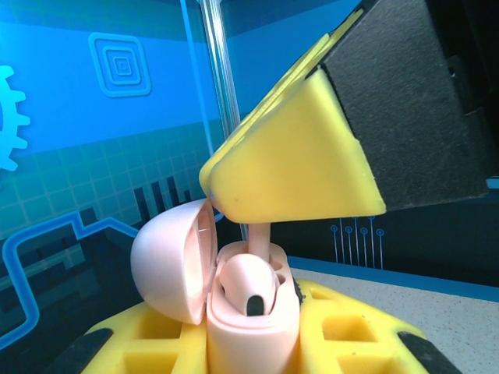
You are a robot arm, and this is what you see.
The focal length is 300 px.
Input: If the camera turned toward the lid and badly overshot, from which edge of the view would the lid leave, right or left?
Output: right
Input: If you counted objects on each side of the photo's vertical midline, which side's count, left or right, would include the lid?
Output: left
